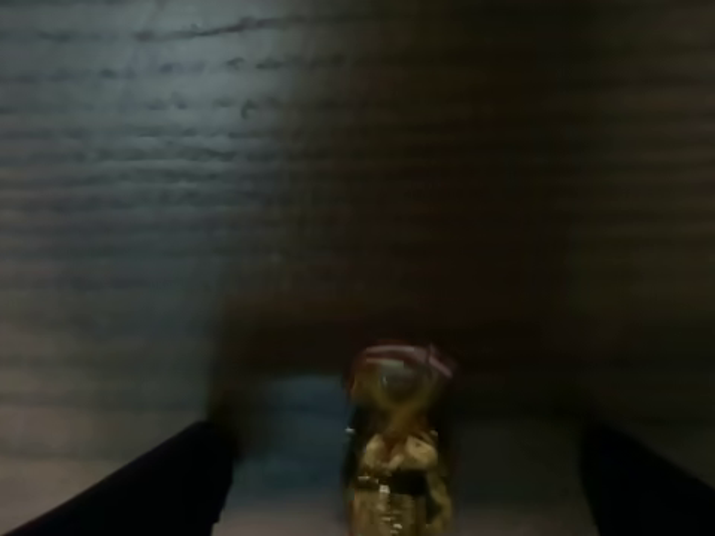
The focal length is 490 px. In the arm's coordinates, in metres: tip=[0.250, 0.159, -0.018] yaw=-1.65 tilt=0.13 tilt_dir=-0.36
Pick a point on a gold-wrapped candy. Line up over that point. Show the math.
Gold-wrapped candy: at (395, 432)
Going straight down, the gripper lands at: (413, 422)
Offset right in the picture ~ -0.003 m
Offset up in the picture ~ 0.006 m (measured in the arm's xy plane; from this camera angle, the point appears below the landing spot)
Picture right, in the arm's axes = (cos(yaw), sin(yaw)) = (cos(-1.65), sin(-1.65)) = (-0.079, -0.997)
Picture up, in the arm's axes = (-sin(yaw), cos(yaw)) = (0.997, -0.079)
Move = offset right * picture right + offset up * picture up = -0.003 * (-0.079, -0.997) + 0.006 * (0.997, -0.079) = (0.006, 0.003) m
Target = tip + move = (0.250, 0.159) + (0.006, 0.003) = (0.256, 0.162) m
Length of the move = sqrt(0.006**2 + 0.003**2) = 0.007 m
Lined up already (within 0.02 m)? 0.007 < 0.02, so yes
